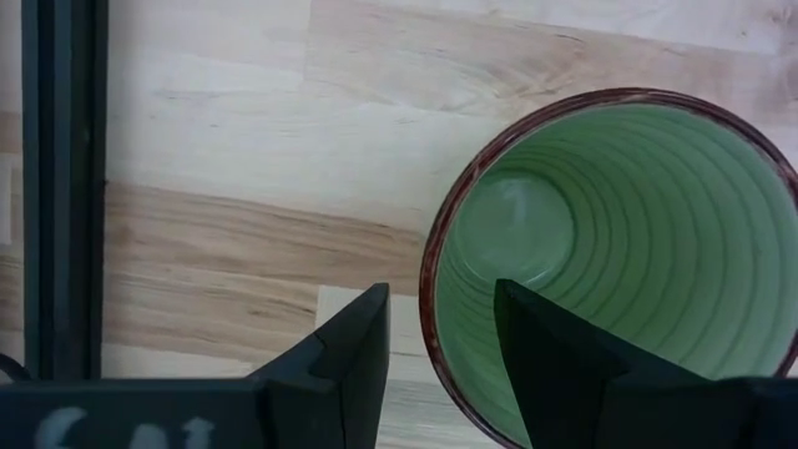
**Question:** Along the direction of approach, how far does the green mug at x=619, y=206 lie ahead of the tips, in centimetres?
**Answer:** 4.9 centimetres from the fingertips.

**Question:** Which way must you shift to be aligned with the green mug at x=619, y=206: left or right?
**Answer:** Right!

